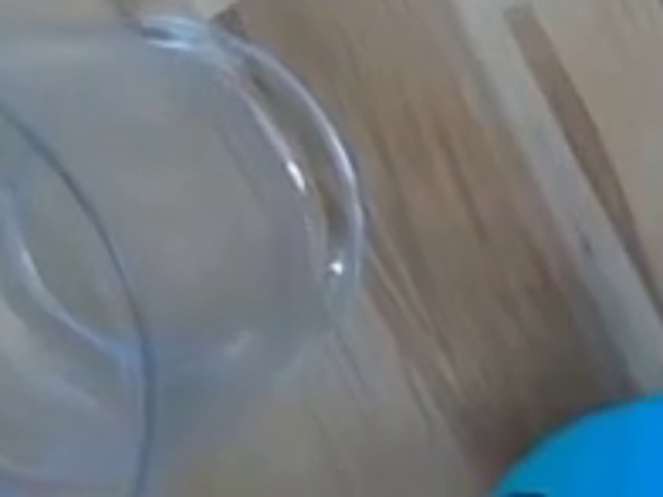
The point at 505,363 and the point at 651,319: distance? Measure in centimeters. 2.7
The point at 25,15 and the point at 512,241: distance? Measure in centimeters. 8.8
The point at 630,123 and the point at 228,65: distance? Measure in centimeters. 6.7
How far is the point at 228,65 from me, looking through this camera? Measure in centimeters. 19.6
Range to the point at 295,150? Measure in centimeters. 19.6
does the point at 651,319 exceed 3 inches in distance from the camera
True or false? True
